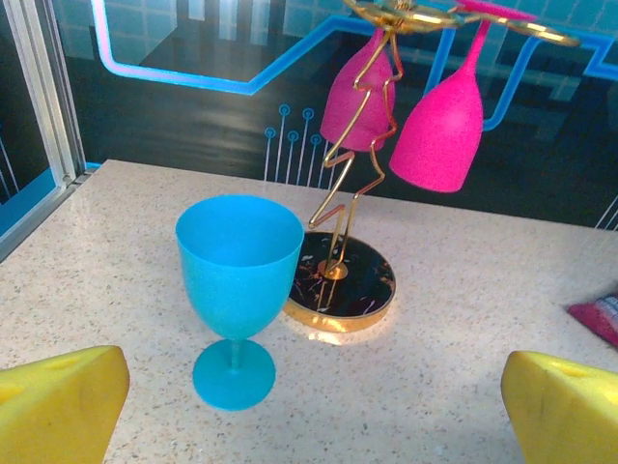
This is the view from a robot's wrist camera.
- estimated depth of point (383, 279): 451 mm
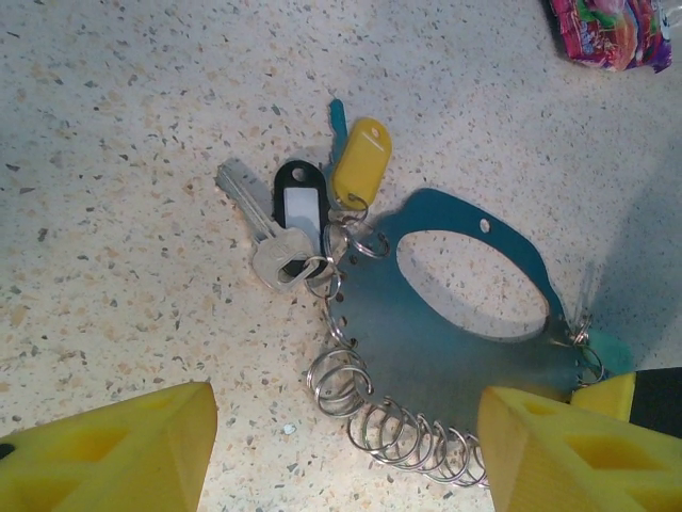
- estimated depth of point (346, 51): 199 mm
